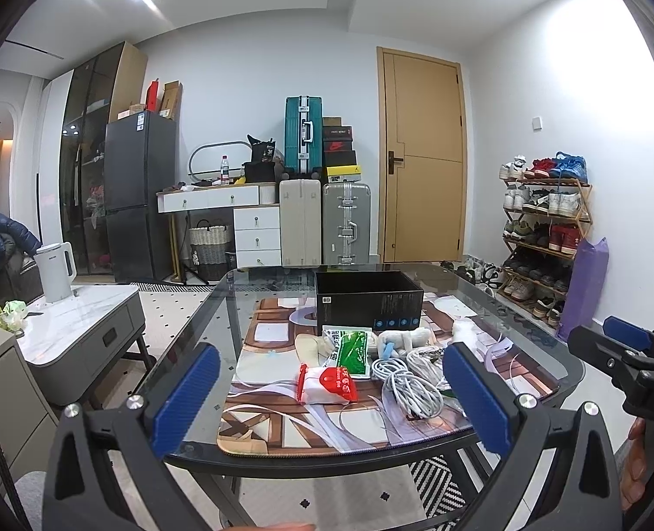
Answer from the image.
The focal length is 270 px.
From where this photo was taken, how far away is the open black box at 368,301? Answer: 0.41 m
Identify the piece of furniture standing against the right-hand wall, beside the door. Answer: It is a multi-tiered rack filled with shoes.
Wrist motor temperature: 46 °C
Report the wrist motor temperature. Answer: The wrist motor temperature is 46 °C.
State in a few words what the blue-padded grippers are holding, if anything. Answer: Nothing; they are empty.
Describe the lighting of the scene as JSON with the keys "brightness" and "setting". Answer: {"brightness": "bright", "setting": "indoor"}
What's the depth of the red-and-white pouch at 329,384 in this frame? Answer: 0.28 m
